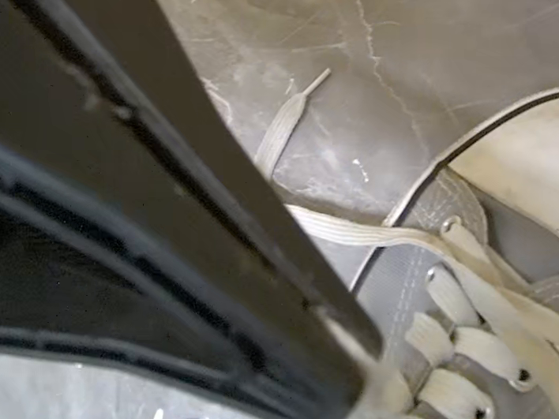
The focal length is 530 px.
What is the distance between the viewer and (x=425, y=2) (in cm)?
25.6

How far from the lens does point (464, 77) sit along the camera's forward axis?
0.775 feet

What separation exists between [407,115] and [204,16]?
14.2 cm

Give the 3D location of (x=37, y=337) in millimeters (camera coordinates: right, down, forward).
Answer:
(-37, 18, 85)

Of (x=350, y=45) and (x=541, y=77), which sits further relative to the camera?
(x=350, y=45)

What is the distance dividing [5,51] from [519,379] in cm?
14.7

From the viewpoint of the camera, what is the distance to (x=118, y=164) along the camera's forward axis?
6.2 centimetres

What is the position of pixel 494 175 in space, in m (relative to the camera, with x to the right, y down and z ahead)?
(0.073, -0.011, 0.178)

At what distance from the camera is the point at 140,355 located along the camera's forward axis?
81 millimetres

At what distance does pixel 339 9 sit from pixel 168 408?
0.650 feet

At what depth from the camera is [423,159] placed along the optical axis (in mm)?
232

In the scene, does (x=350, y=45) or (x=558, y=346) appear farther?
(x=350, y=45)

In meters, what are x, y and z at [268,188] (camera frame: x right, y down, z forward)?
(-0.001, -0.003, 0.071)

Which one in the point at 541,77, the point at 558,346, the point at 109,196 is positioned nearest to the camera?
the point at 109,196

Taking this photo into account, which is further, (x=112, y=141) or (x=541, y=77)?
(x=541, y=77)

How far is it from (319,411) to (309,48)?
0.23 meters

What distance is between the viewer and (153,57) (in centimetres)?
6.9

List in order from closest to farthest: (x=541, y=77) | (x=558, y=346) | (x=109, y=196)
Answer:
(x=109, y=196) < (x=558, y=346) < (x=541, y=77)

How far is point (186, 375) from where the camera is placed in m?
0.08

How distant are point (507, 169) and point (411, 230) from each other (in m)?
0.04

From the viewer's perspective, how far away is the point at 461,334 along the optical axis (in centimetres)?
16.1

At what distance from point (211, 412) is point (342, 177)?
109 mm

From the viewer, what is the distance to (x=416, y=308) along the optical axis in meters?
0.18
